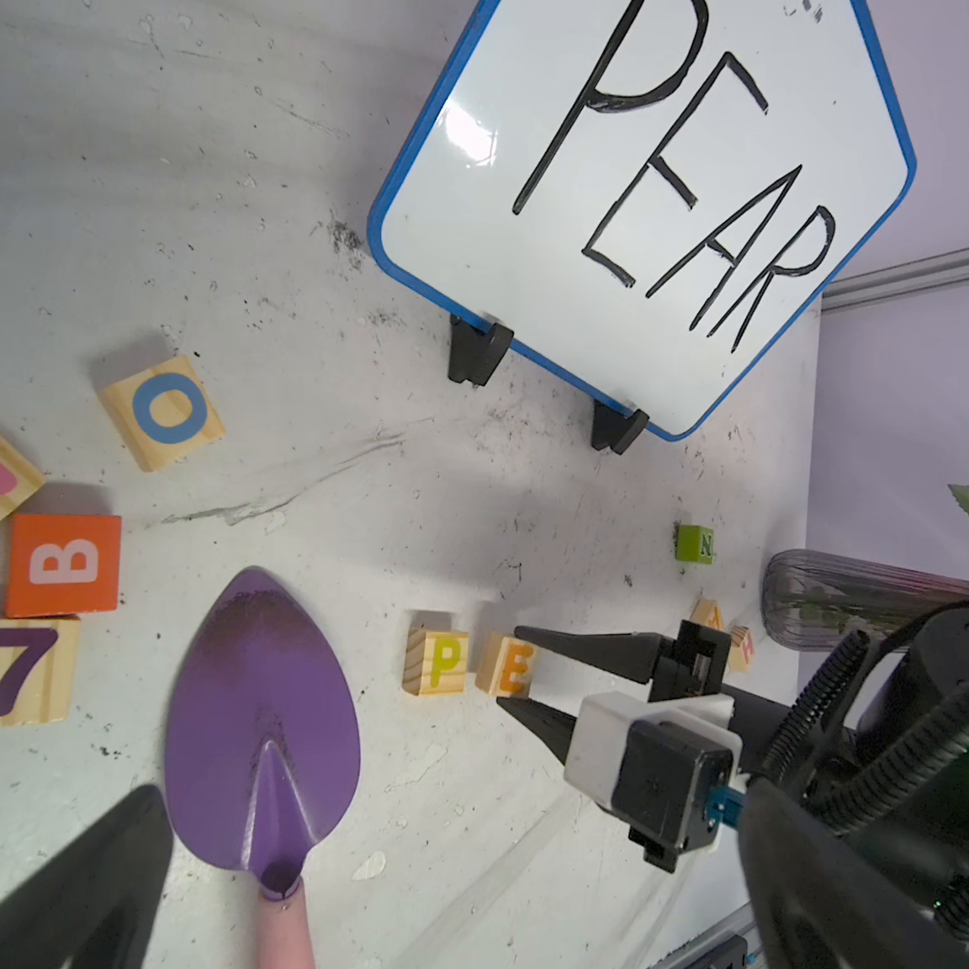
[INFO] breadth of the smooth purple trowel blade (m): 0.08
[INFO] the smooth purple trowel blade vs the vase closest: smooth purple trowel blade
